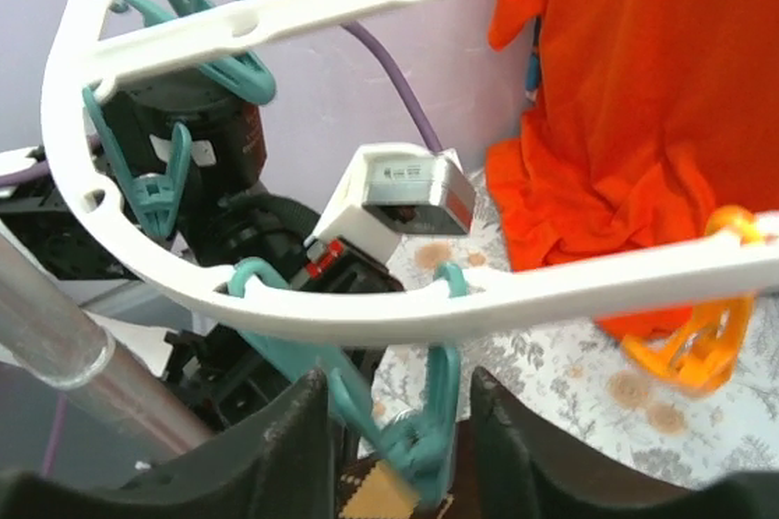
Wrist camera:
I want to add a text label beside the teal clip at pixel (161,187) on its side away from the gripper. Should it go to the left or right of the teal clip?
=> left
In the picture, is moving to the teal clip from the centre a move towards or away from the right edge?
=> away from
